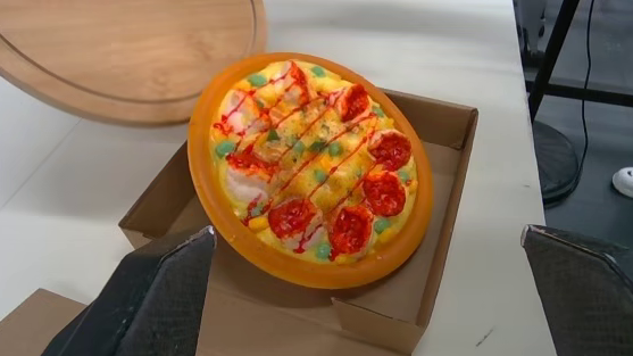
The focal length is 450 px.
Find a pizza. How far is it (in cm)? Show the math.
Location: (311, 165)
Opposite edges: (206, 90), (412, 253)
Apparent size = sqrt((412 - 206)**2 + (253 - 90)**2) = 263 px
Actual size ~ 16.1 cm
Distance = focal length * actual size / apparent size = 450 * 16.1 / 263 = 27.5 cm
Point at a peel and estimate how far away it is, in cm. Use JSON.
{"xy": [114, 16], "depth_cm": 28.4}
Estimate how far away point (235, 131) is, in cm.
26.9
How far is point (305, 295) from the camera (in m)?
0.272
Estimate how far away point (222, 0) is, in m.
0.337
